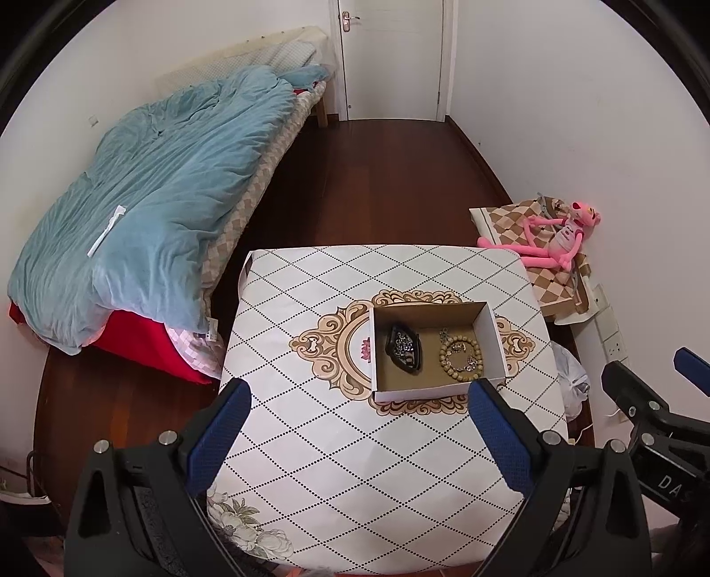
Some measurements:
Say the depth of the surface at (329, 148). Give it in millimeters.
around 1712 millimeters
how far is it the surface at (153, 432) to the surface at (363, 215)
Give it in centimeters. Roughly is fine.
around 131 centimeters
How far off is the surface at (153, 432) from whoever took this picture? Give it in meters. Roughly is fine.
around 0.71 meters
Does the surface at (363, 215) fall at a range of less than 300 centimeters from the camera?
yes
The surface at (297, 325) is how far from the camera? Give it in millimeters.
around 449 millimeters
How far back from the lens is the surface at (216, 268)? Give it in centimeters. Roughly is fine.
around 57 centimeters
